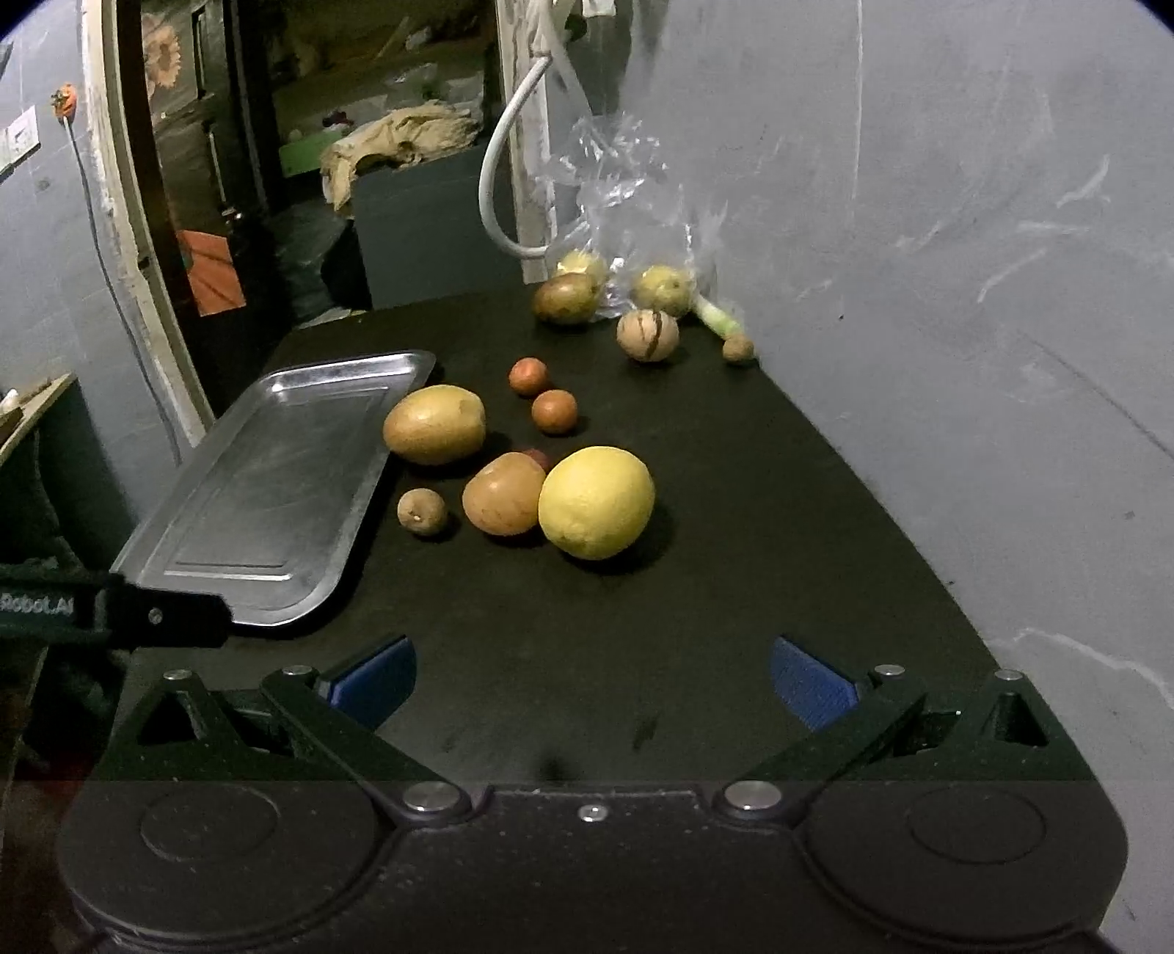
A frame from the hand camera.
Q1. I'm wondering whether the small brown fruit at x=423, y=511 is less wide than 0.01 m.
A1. no

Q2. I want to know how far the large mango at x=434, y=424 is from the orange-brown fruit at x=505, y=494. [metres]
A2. Roughly 0.082 m in a straight line.

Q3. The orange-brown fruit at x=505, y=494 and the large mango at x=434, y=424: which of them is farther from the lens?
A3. That's the large mango.

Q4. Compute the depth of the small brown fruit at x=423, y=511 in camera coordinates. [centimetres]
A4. Close to 29.8 cm.

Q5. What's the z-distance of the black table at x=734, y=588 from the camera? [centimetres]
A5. That's 27.5 cm.

